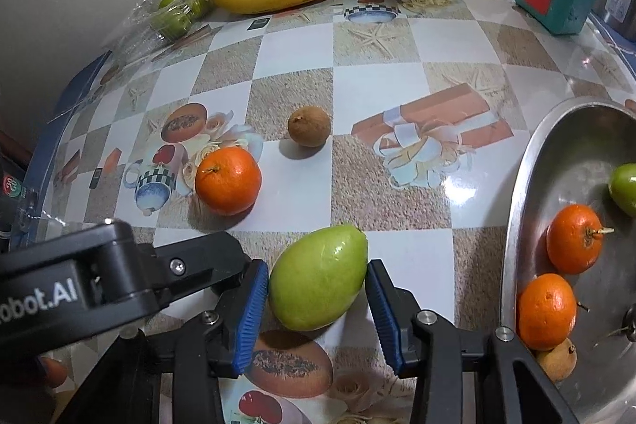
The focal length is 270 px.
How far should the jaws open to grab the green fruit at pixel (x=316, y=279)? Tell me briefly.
52 mm, roughly.
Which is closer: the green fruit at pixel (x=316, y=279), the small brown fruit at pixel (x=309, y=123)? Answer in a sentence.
It looks like the green fruit is nearer.
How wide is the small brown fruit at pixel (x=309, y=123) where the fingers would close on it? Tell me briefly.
roughly 25 mm
